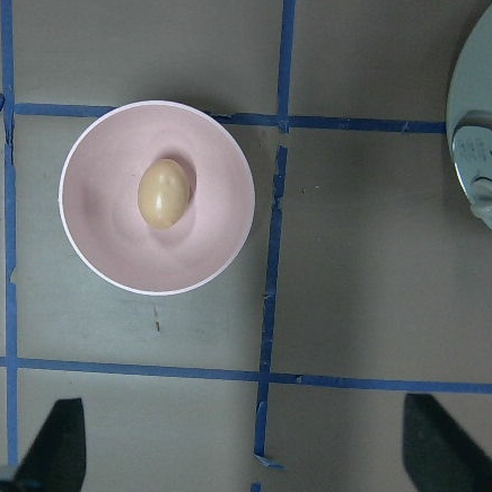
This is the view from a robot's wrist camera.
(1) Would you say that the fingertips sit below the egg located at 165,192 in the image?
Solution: yes
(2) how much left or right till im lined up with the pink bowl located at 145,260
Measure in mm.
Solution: left 60 millimeters
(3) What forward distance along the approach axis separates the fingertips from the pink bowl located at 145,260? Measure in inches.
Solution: 11.4 inches
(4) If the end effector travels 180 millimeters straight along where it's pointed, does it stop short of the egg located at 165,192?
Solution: yes
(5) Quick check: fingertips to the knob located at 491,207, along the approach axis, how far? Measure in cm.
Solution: 20.3 centimeters
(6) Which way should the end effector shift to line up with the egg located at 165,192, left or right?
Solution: left
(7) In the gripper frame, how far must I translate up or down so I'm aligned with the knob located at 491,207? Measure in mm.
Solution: up 47 millimeters
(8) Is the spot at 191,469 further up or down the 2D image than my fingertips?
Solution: down
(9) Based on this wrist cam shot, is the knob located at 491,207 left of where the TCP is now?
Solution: no
